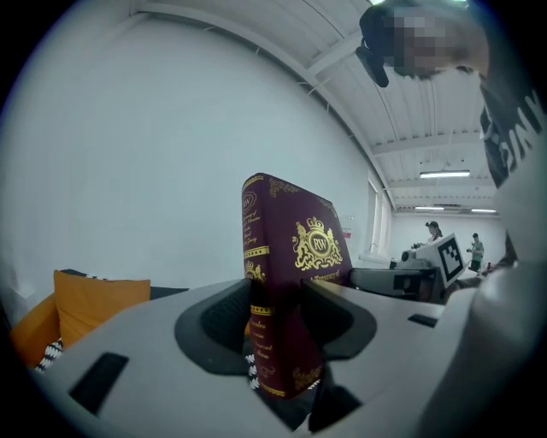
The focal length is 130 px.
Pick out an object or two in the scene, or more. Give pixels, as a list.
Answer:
- upright book (285, 257)

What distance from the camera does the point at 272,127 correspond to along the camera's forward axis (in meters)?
0.882

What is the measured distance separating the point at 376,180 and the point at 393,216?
11.212 ft

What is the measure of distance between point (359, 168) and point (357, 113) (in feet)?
2.993

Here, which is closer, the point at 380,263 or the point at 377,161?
the point at 380,263

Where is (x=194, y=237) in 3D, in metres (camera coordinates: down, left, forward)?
(0.100, 0.425, 0.616)

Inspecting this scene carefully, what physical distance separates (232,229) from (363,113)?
227.2 centimetres

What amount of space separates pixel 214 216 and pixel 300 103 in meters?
1.388

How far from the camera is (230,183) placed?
728 millimetres

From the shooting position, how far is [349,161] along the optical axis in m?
1.667

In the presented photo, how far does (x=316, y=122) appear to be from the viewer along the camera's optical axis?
1208mm

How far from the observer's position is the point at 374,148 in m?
1.888

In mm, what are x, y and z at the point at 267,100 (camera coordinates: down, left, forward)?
(-969, 61, 837)

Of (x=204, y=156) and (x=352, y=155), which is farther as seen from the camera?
(x=352, y=155)

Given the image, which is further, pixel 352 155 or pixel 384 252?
pixel 384 252

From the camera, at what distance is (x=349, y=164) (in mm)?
1663

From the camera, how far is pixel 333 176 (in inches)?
54.74

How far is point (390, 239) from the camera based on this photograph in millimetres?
4582
